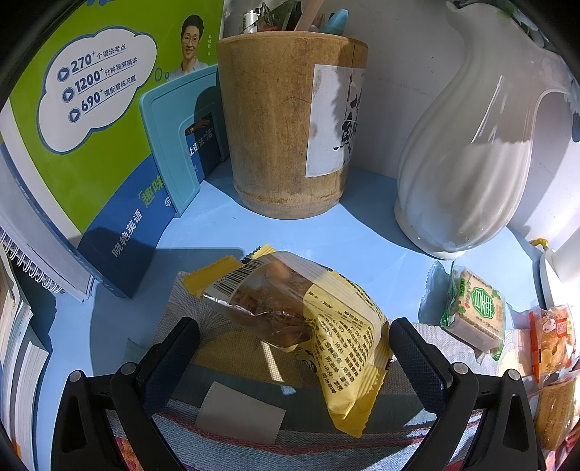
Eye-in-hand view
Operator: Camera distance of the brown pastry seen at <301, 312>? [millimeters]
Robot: Roughly 79 millimeters
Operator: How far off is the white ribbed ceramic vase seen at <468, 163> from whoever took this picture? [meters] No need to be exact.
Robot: Roughly 0.08 meters
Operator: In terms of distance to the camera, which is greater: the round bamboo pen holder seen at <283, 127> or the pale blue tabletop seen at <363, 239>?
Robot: The pale blue tabletop
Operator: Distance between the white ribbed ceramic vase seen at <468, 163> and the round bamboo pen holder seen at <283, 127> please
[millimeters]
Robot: Roughly 101 millimeters
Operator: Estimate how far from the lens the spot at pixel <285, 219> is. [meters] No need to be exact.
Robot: Roughly 0.16 meters
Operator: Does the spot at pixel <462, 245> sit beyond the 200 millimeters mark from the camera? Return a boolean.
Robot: False
